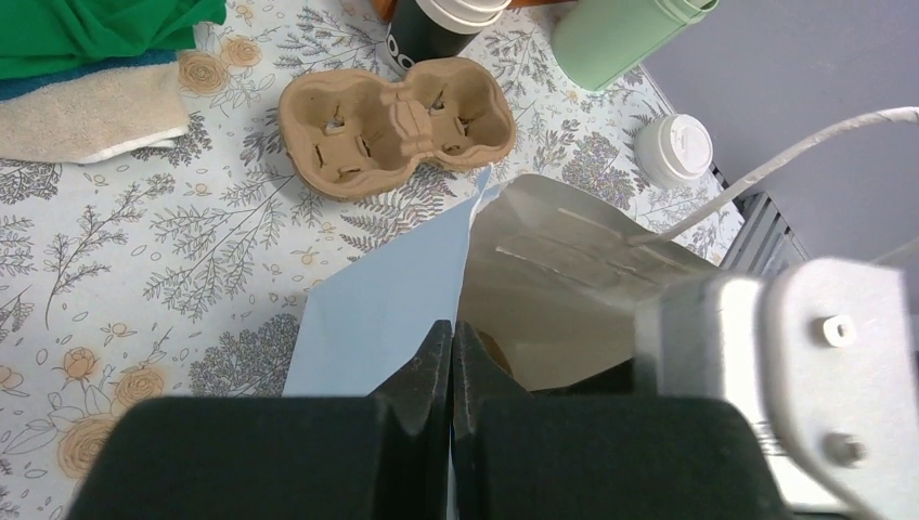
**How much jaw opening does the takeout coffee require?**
Approximately 9.9 cm

